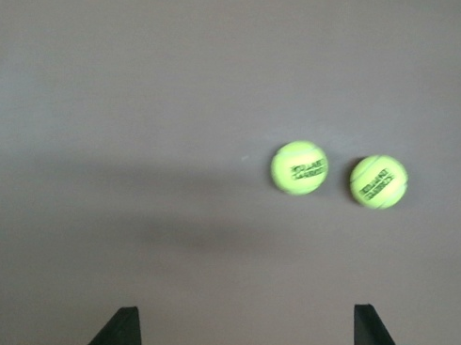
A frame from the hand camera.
Up or down in my own frame, to aim at the tennis ball at (299, 164)?
Up
Should the end effector go left or right so it's aligned with the tennis ball at (299, 164)?
Right
I need the approach-axis distance from the fingertips to the tennis ball at (299, 164).
282mm
